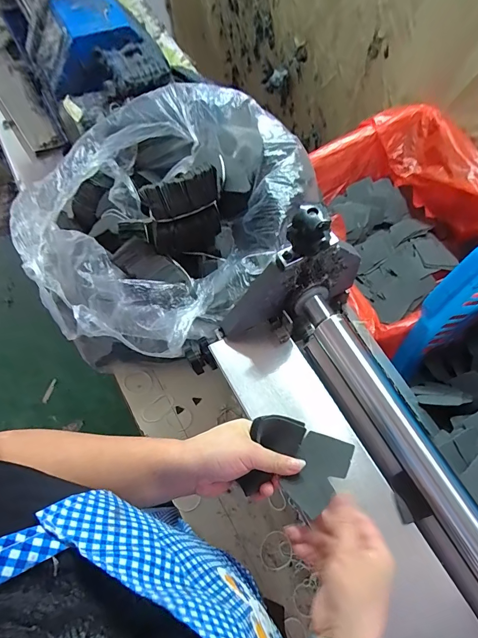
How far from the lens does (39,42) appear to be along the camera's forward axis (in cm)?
77.0

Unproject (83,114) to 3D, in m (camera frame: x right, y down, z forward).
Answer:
(-0.250, -0.307, 0.698)

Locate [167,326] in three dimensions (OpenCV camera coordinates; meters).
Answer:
(-0.089, 0.021, 0.476)

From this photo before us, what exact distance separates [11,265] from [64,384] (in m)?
0.521

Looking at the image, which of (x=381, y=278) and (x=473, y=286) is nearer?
(x=473, y=286)

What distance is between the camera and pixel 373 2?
764 millimetres

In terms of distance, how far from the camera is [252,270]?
51.7cm

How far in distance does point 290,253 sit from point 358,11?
600 millimetres

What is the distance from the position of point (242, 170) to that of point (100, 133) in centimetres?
22.0

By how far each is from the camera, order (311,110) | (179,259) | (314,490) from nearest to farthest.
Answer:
(314,490) → (179,259) → (311,110)

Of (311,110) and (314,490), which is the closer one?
(314,490)

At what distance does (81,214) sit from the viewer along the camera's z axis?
728 mm

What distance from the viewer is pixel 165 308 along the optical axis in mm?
513

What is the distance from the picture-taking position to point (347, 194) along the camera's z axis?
0.769 meters

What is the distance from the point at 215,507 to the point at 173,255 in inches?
15.62

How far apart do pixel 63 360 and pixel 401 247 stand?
1321 millimetres

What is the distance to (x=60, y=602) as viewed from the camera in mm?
151

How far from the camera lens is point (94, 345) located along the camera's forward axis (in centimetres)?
58.5

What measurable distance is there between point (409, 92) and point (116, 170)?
1.756ft

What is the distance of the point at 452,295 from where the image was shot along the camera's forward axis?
1.534 ft

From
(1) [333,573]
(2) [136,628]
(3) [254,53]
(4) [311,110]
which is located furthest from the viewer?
(3) [254,53]

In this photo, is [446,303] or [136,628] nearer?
[136,628]

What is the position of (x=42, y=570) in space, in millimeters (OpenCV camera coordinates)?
(-97, 125, 157)
